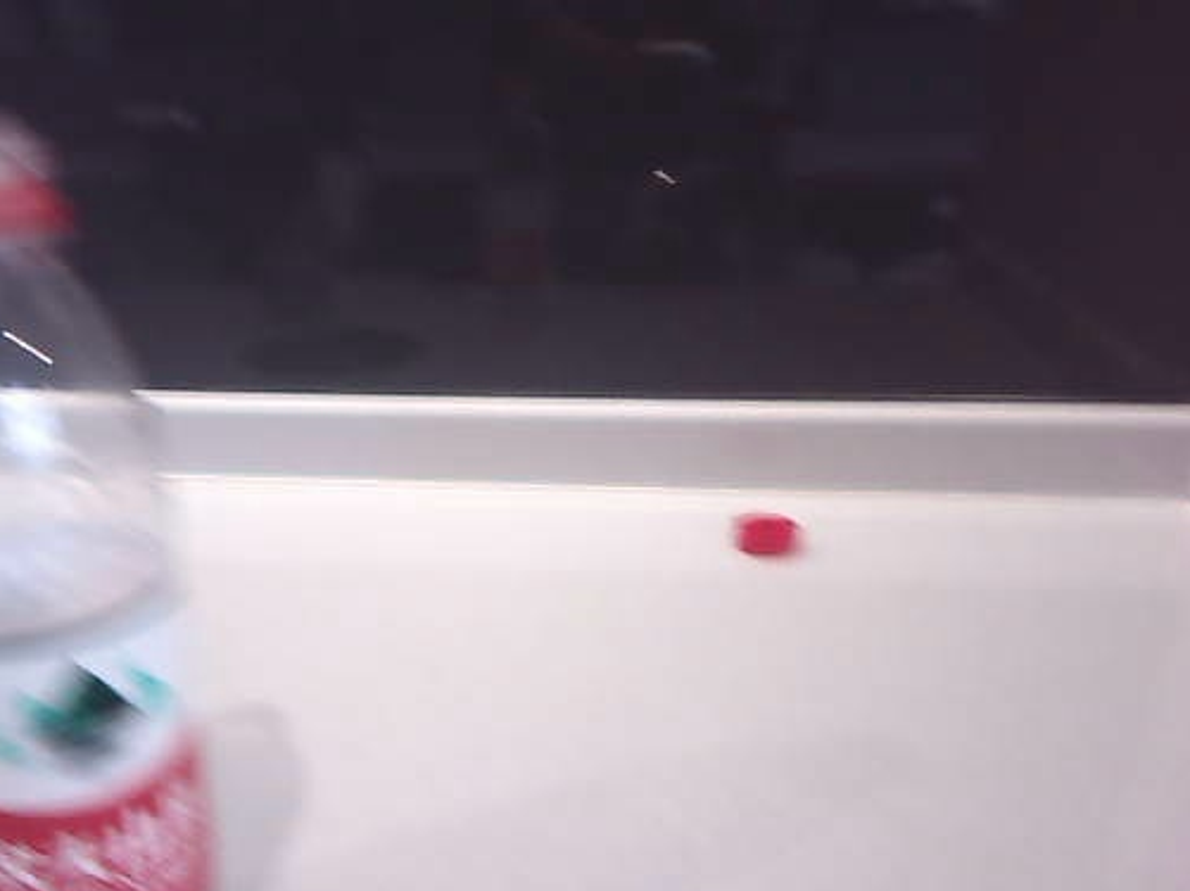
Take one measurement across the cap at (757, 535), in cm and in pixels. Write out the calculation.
Actual size ≈ 3.7 cm
Edge pixels: (732, 535), (804, 535)
Apparent size = 804 - 732 = 72 px
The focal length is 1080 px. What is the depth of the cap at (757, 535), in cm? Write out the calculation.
Depth = focal length * actual size / apparent size = 1080 * 3.7 / 72 = 55.5 cm
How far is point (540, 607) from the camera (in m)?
0.525
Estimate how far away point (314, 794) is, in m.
0.385
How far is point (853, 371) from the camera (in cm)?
65.4
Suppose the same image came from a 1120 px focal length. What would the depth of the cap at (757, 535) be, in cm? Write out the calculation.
Depth = focal length * actual size / apparent size = 1120 * 3.7 / 72 = 57.6 cm
